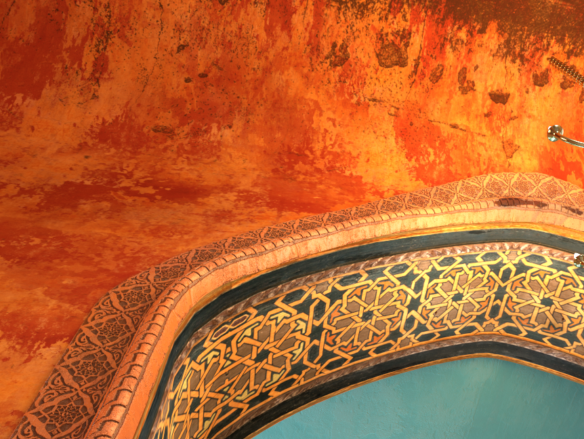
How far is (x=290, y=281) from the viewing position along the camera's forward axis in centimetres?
295

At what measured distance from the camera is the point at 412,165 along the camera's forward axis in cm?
369

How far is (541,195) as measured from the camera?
3547mm

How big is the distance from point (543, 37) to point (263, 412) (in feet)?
9.93

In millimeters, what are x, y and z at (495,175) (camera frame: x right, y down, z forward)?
(1290, -298, 3594)

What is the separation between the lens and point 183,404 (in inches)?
102

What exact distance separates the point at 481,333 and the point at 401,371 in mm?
641

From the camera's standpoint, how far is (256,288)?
9.21 ft

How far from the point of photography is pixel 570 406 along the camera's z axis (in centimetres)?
428

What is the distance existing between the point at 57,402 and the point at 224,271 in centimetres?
85

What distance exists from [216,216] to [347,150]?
1010 millimetres

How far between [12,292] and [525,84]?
10.5 feet

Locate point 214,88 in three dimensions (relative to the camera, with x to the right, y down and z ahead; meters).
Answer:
(-0.46, -0.80, 3.88)

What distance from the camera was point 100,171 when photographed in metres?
3.45

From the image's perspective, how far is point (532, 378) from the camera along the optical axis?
13.7 feet

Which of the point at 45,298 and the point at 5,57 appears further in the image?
the point at 5,57

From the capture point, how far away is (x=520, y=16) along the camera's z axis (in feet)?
12.4

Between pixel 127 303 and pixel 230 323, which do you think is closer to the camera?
pixel 127 303

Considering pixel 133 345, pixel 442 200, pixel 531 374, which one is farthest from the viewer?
pixel 531 374

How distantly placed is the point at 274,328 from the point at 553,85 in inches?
102

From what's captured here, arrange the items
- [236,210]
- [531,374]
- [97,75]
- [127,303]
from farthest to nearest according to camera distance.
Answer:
[531,374] > [97,75] > [236,210] > [127,303]

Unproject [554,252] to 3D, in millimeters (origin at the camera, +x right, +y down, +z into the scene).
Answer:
(1709, 207, 3542)

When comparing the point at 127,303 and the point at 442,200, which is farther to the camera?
the point at 442,200
